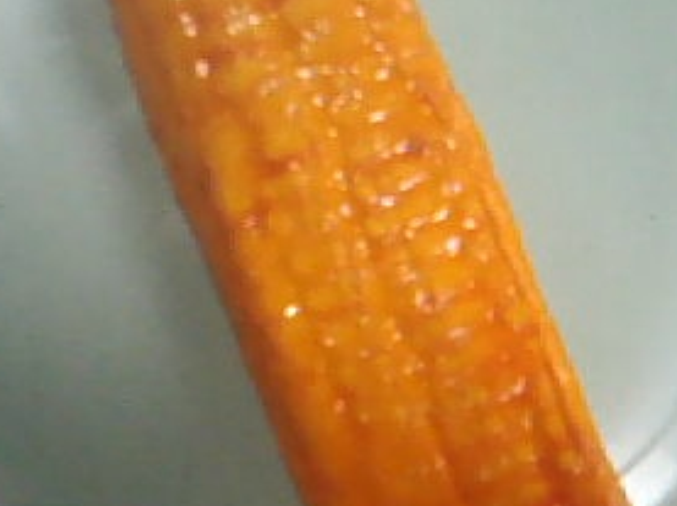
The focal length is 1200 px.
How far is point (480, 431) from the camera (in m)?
0.137
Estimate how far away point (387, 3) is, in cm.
13.9
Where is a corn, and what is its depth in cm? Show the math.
Position in the image: (318, 140)
Edge pixels: (246, 353), (521, 246)
Span in pixels = √((521 - 246)² + (353 - 246)²) = 295 px
Real span ≈ 3.5 cm
Depth = focal length · real span / span in pixels = 1200 · 3.5 / 295 = 14.2 cm
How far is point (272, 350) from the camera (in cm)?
13.8
